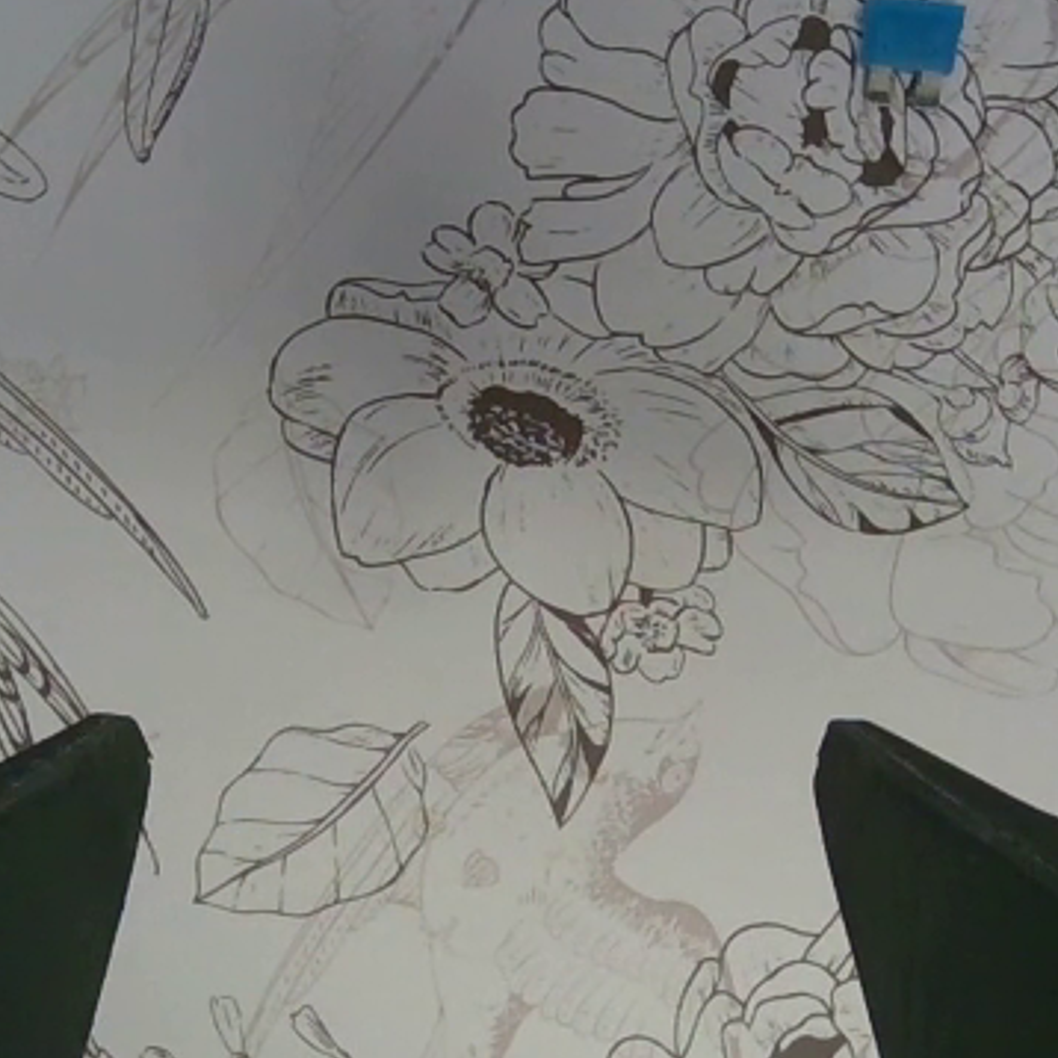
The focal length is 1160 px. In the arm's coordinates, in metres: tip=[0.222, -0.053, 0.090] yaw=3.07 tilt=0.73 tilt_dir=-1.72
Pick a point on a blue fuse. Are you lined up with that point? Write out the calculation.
Blue fuse: pixel (908, 33)
Where the gripper would land, going straight down: (431, 626)
Gap right in the picture ≈ 0.093 m
Gap up in the picture ≈ 0.115 m
Picture right, in the arm's axes = (cos(yaw), sin(yaw)) = (cos(3.07), sin(3.07)) = (-0.997, 0.072)
Picture up, in the arm's axes = (-sin(yaw), cos(yaw)) = (-0.072, -0.997)
Move = gap right × picture right + gap up × picture up = 0.093 × (-0.997, 0.072) + 0.115 × (-0.072, -0.997) = (-0.101, -0.108) m
Goal = tip + move = (0.222, -0.053) + (-0.101, -0.108) = (0.121, -0.161) m
Length of the move = √((-0.101)² + (-0.108)²) = 0.148 m
Lined up (within 0.02 m)? 0.148 ≥ 0.02, so no
